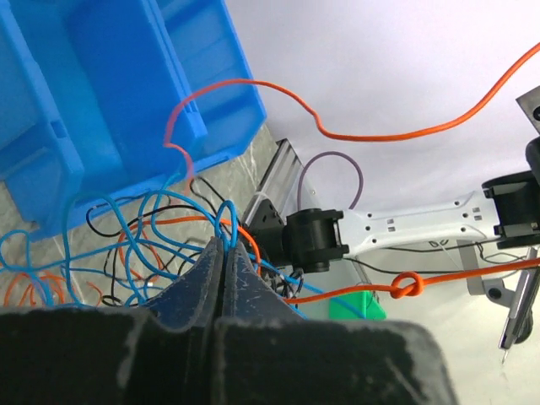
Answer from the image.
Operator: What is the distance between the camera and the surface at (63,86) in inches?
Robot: Approx. 14.2 inches.
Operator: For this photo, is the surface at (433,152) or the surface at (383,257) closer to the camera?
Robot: The surface at (433,152).
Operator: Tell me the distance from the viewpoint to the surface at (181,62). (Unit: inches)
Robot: Approx. 19.8 inches.
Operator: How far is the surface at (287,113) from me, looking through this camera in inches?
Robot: Approx. 29.4 inches.
